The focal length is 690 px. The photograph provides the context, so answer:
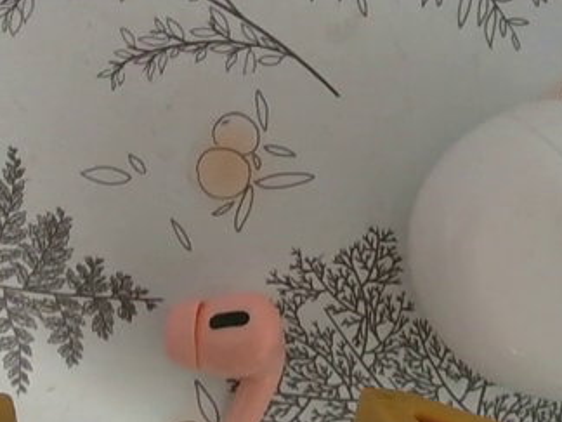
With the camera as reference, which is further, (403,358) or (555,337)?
(403,358)

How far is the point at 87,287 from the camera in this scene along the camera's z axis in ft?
0.424

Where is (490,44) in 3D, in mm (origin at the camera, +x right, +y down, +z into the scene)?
(37, -30, 128)

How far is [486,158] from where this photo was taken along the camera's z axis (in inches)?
4.48

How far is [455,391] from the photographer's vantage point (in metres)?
0.136

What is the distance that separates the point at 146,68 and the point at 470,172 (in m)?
0.060

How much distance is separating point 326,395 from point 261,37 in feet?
0.225

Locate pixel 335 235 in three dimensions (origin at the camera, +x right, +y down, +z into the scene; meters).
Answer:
(0.010, 0.004, 0.131)

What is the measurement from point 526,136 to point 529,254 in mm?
18

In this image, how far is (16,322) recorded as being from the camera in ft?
0.424

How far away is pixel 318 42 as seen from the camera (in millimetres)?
126

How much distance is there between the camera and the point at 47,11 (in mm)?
122

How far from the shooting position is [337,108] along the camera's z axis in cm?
12.8

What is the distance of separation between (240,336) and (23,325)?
0.144ft

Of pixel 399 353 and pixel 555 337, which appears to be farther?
pixel 399 353

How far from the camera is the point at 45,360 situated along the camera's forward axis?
131 millimetres

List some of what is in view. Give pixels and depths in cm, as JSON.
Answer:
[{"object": "loose earbud", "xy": [219, 344], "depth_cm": 12.0}]
